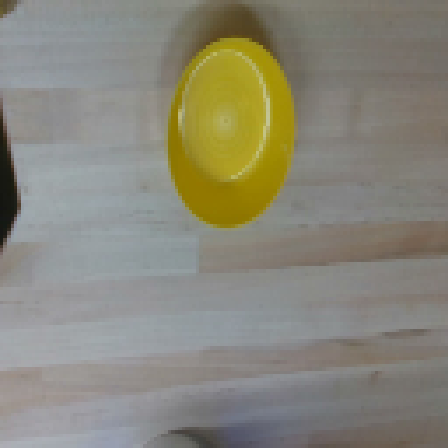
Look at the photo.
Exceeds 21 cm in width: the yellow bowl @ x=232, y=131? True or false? false
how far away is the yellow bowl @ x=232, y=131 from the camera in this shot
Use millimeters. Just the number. 410
